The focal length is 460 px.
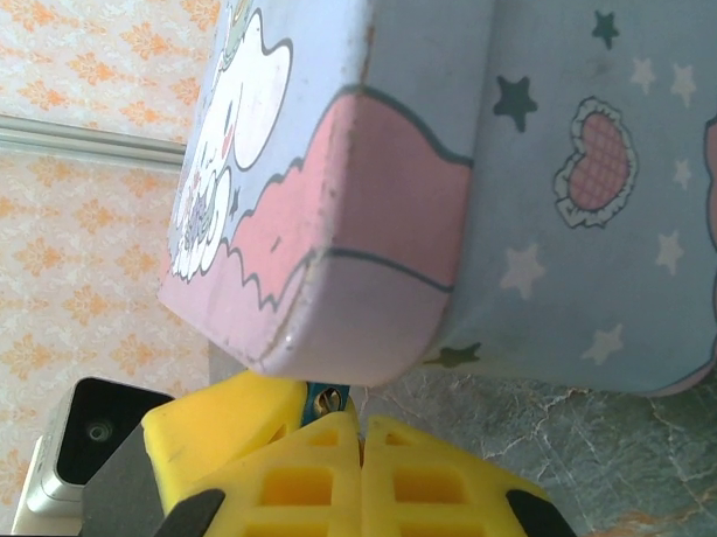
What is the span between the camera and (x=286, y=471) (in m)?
0.07

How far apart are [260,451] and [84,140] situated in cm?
78.6

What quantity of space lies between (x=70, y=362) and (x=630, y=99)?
0.71 metres

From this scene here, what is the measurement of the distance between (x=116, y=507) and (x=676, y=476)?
124 mm

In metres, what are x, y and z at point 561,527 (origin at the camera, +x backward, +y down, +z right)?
(-0.056, 0.032, 0.025)

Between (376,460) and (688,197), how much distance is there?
6.4 centimetres

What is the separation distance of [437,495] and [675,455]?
60 mm

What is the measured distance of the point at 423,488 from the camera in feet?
0.24

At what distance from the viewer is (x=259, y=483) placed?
6.7 centimetres

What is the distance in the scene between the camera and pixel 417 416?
181 millimetres

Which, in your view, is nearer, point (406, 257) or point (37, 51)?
point (406, 257)

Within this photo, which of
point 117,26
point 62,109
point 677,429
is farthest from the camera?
point 62,109

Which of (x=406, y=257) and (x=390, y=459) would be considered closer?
(x=406, y=257)

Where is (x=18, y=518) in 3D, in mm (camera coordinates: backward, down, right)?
(-152, 83, -113)

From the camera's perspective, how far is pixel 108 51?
0.58 meters

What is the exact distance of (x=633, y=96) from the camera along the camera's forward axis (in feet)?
0.21

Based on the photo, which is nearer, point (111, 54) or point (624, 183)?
point (624, 183)

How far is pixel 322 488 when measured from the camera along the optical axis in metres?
0.07

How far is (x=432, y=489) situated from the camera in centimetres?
7.2

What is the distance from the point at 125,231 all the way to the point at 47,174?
139 millimetres

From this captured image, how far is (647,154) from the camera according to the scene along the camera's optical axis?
0.215ft

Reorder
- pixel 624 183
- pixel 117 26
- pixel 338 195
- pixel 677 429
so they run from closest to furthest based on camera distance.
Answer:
1. pixel 338 195
2. pixel 624 183
3. pixel 677 429
4. pixel 117 26

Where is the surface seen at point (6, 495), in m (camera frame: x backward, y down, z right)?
(-0.535, 0.265, -0.411)
